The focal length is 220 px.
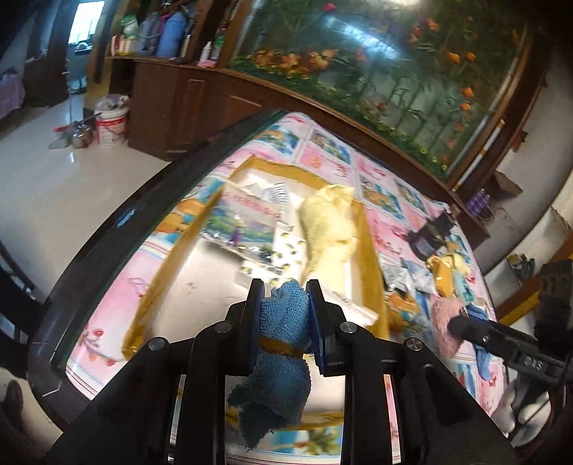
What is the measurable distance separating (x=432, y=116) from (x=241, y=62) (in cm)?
129.1

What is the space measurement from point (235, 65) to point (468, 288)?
1.563 m

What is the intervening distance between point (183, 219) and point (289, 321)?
0.176 meters

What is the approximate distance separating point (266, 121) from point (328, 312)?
51.9 centimetres

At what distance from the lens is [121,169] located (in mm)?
1171

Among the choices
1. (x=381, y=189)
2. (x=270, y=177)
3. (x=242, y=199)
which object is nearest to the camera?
(x=242, y=199)

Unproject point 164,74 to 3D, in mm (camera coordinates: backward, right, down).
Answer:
(-957, -744, -993)

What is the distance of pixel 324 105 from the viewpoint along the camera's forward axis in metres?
1.169

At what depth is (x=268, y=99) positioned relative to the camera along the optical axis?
1.168m

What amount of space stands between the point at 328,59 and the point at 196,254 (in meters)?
1.354

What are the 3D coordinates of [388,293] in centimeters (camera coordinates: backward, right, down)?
(-27.2, 14.5, 8.3)

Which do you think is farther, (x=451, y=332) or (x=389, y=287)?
(x=389, y=287)

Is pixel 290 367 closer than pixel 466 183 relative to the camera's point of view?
Yes

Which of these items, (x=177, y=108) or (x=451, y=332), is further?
(x=177, y=108)

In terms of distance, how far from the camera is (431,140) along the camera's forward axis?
1.183m

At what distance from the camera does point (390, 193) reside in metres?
0.529

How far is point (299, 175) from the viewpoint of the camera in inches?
12.25

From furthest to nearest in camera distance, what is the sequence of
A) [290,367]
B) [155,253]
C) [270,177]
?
[270,177], [155,253], [290,367]

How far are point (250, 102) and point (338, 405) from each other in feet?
4.755

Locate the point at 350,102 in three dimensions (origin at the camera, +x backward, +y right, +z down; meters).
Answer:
(-1.157, 0.416, -0.823)

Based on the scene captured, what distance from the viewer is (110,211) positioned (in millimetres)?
956

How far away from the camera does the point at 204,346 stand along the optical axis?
6.5 centimetres

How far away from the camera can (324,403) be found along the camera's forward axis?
14.5cm
